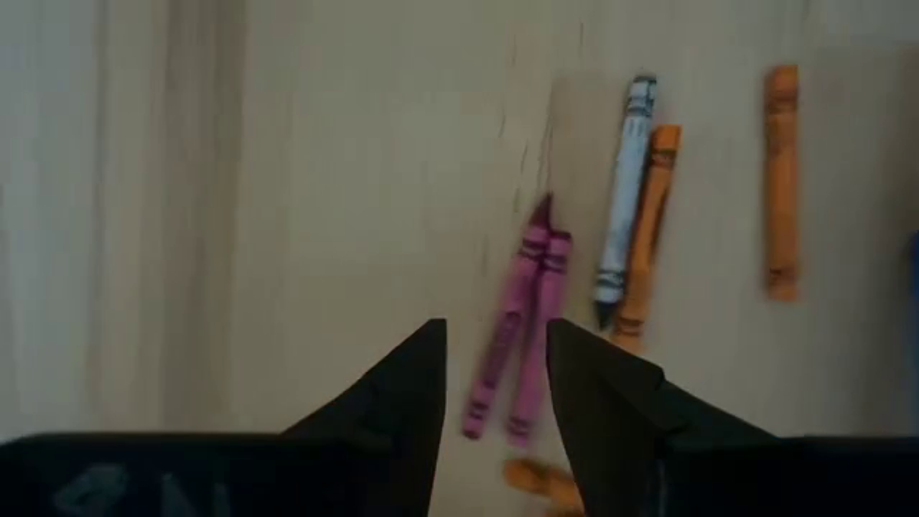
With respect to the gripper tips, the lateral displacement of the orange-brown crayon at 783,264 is 4.1 inches right.
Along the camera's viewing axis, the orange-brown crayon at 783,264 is 6.5 inches out.
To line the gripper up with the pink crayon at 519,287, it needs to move 0.4 inches right.
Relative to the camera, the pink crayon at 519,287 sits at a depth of 6.6 inches.
